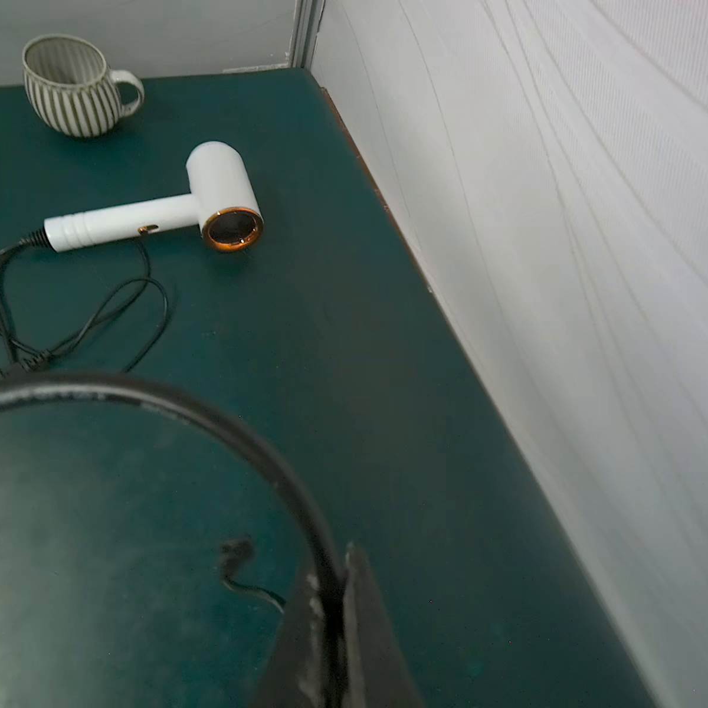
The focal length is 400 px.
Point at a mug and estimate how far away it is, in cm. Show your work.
Position in the image: (72, 82)
Endpoints: (48, 124), (100, 52)
Size in pixels = √((100 - 48)² + (124 - 52)²) = 89 px
Real size ≈ 11.2 cm
Depth = focal length · real size / size in pixels = 400 · 11.2 / 89 = 50.3 cm
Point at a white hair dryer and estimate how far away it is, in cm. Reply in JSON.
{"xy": [221, 205], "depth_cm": 47.9}
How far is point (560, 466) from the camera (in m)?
0.495
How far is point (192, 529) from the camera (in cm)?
39.5
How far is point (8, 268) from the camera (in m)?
0.451
